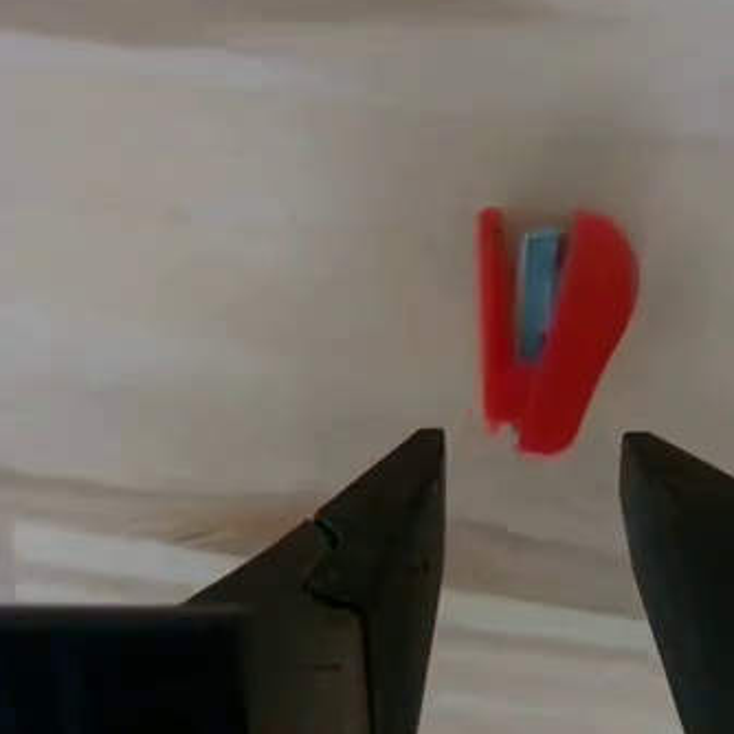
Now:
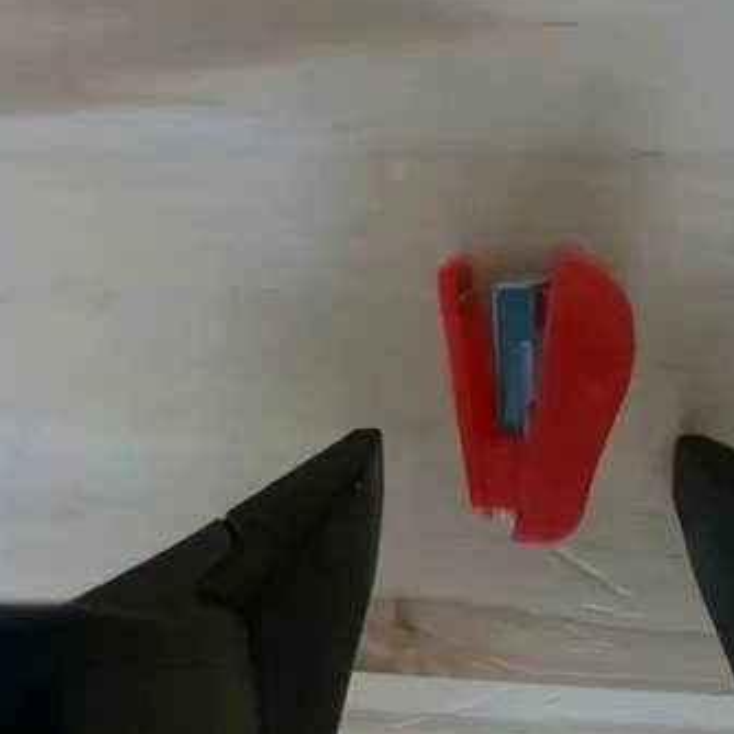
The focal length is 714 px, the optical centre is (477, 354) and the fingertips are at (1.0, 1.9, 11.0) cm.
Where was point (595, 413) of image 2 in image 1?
[594, 354]
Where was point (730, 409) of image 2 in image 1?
[709, 356]
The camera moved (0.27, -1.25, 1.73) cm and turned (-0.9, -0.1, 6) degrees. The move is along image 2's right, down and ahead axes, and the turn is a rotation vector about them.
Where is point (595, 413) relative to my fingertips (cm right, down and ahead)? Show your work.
In image 1: (594, 354)
Lens distortion: small
With the camera's turn undone = (594, 354) rotated by (0.9, 0.1, -6) degrees = (594, 330)
Parallax in y = 330 - 413 = -83 px
Pixels from centre = 330 - 354 = -24 px
Depth = (focal length * move down - pixels from centre * move ahead) / parallax = (714 * (-1.25) - (-24) * 1.73) / (-83) = (-892.5 - (-41.52)) / (-83) = -850.98 / (-83) = 10.3 cm
Right of the camera = (x - centre x) * depth / focal length = (595 - 477) * 10.3 / 714 = 1.7 cm
Down from the camera = (y - centre y) * depth / focal length = (413 - 354) * 10.3 / 714 = 0.9 cm
Offset = (right, down, depth) - fingertips = (1.7, 0.9, 10.3) - (1.0, 1.9, 11.0) = (0.7, -1.0, -0.7) cm
If I closed now, would that point be between the fingertips? maybe
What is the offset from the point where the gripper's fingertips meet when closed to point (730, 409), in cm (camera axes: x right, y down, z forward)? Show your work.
In image 1: (709, 356)
Lens distortion: small
With the camera's turn undone = (709, 356) rotated by (0.9, 0.1, -6) degrees = (709, 320)
Parallax in y = 320 - 409 = -89 px
Pixels from centre = 320 - 354 = -34 px
Depth = (focal length * move down - pixels from centre * move ahead) / parallax = (714 * (-1.25) - (-34) * 1.73) / (-89) = (-892.5 - (-58.82)) / (-89) = -833.68 / (-89) = 9.4 cm
Right of the camera = (x - centre x) * depth / focal length = (730 - 477) * 9.4 / 714 = 3.3 cm
Down from the camera = (y - centre y) * depth / focal length = (409 - 354) * 9.4 / 714 = 0.7 cm
Offset = (right, down, depth) - fingertips = (3.3, 0.7, 9.4) - (1.0, 1.9, 11.0) = (2.3, -1.2, -1.6) cm
If I closed now, would that point be between the fingertips? maybe
